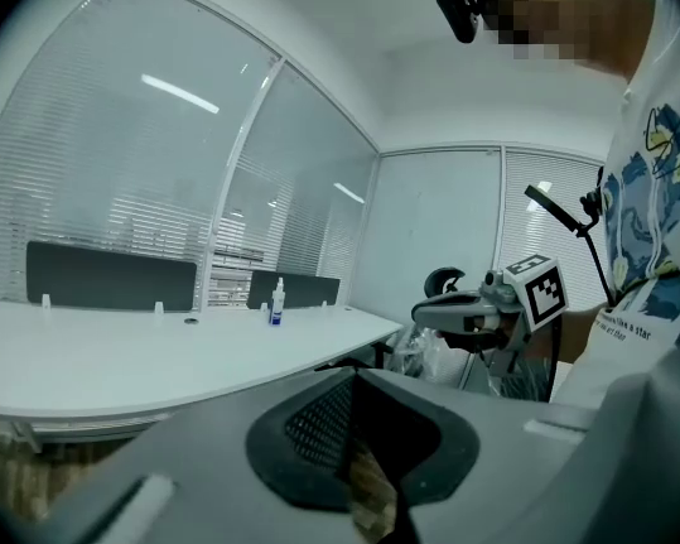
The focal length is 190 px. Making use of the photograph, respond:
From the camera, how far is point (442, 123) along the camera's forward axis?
1.409 metres

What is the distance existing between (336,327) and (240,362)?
64.5 centimetres

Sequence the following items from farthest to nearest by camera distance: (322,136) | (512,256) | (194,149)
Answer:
(322,136) > (512,256) > (194,149)

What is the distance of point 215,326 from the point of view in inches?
29.94

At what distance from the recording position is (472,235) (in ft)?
3.992

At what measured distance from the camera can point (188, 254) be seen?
2.600 feet

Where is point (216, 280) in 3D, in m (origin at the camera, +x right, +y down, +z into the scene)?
(-0.654, 0.044, 0.920)

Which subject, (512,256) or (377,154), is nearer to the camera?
(512,256)

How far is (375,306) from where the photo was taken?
5.475 feet

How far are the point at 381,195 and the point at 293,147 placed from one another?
956mm

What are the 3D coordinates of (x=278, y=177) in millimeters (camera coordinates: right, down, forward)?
(-385, -582, 1086)

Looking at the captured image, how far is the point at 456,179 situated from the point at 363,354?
1.628m

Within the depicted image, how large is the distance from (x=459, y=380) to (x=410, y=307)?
0.676m

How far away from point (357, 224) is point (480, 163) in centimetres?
119.8

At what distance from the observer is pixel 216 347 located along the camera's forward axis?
2.007 feet

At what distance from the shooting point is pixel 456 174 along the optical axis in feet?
4.323

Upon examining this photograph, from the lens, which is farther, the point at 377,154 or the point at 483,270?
the point at 377,154

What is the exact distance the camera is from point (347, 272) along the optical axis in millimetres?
1768

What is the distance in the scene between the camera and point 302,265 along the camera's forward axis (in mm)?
1357

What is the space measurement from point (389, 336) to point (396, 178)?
4.658 ft

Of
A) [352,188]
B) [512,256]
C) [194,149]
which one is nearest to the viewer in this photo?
[194,149]

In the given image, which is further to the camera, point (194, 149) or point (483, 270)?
point (483, 270)

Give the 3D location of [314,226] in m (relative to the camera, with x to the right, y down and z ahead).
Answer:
(-0.187, -0.335, 1.379)
